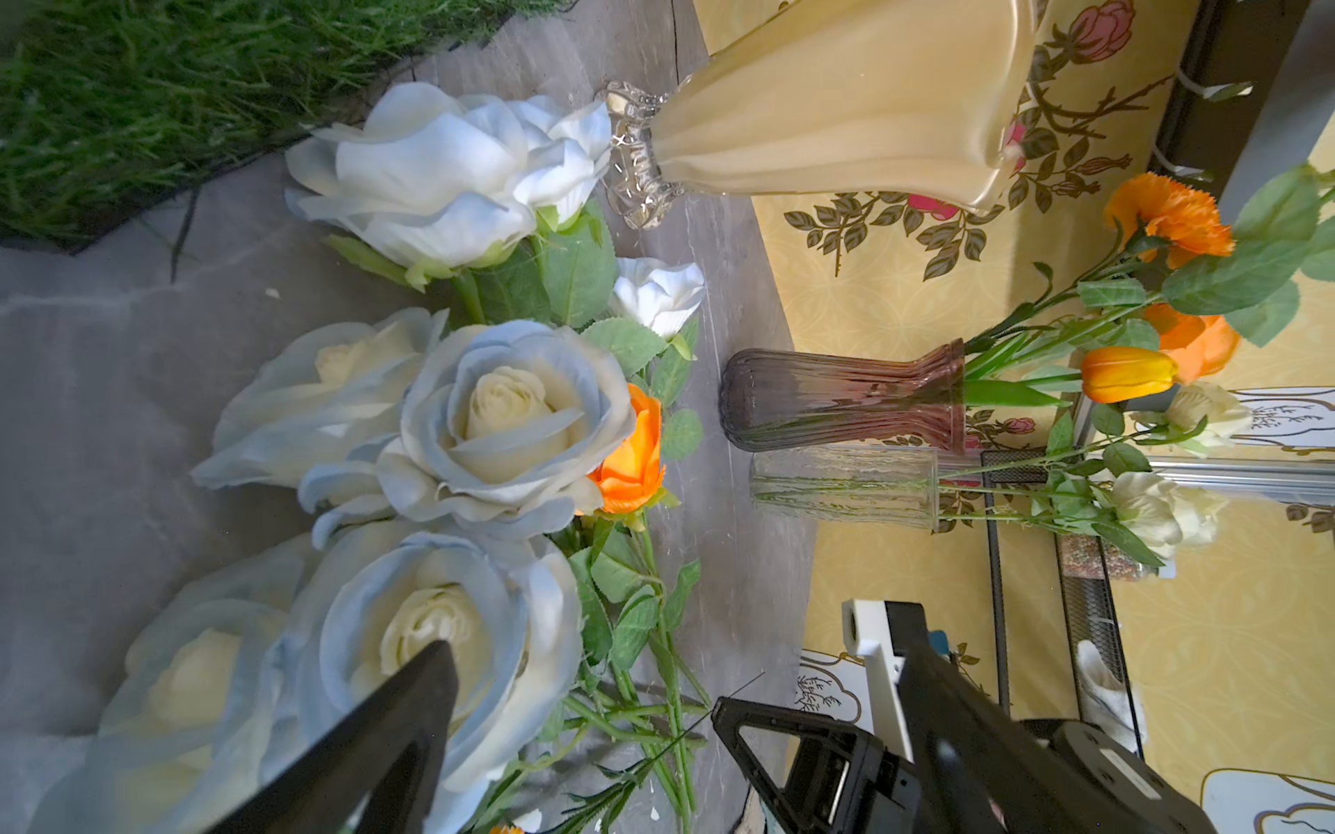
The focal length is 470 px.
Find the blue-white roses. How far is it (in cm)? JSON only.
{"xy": [507, 425], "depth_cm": 14.9}
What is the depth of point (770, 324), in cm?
64.2
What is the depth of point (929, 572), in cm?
80.3
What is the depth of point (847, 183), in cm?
26.8
